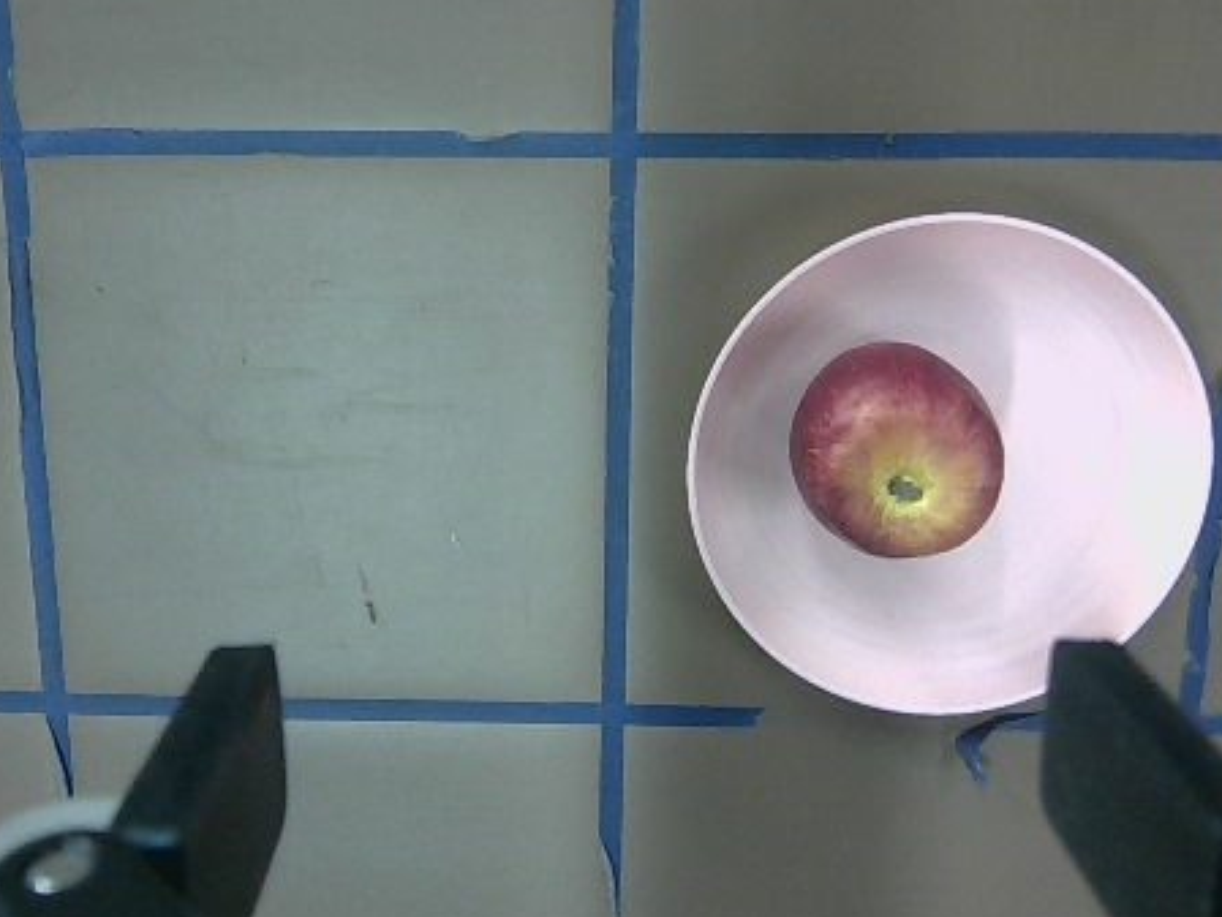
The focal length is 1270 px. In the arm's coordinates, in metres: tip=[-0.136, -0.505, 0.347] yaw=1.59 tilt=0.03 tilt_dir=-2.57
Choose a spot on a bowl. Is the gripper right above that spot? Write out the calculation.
Bowl: at (1076, 355)
Spot straight below the gripper: (631, 300)
Error right in the image ≈ 0.171 m
Error up in the image ≈ -0.023 m
Image right, in the arm's axes = (cos(yaw), sin(yaw)) = (cos(1.59), sin(1.59)) = (-0.019, 1.000)
Image up, in the arm's axes = (-sin(yaw), cos(yaw)) = (-1.000, -0.019)
Move = error right × image right + error up × image up = 0.171 × (-0.019, 1.000) + (-0.023) × (-1.000, -0.019) = (0.020, 0.171) m
Target = tip + move = (-0.136, -0.505) + (0.020, 0.171) = (-0.116, -0.334) m
Distance to move = √(0.020² + 0.171²) = 0.172 m
Lined up (within 0.02 m)? 0.172 ≥ 0.02, so no
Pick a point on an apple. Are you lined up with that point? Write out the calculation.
Apple: at (894, 436)
Spot straight below the gripper: (631, 300)
Error right in the image ≈ 0.087 m
Error up in the image ≈ -0.039 m
Image right, in the arm's axes = (cos(yaw), sin(yaw)) = (cos(1.59), sin(1.59)) = (-0.019, 1.000)
Image up, in the arm's axes = (-sin(yaw), cos(yaw)) = (-1.000, -0.019)
Move = error right × image right + error up × image up = 0.087 × (-0.019, 1.000) + (-0.039) × (-1.000, -0.019) = (0.037, 0.088) m
Target = tip + move = (-0.136, -0.505) + (0.037, 0.088) = (-0.099, -0.417) m
Distance to move = √(0.037² + 0.088²) = 0.095 m
Lined up (within 0.02 m)? 0.095 ≥ 0.02, so no
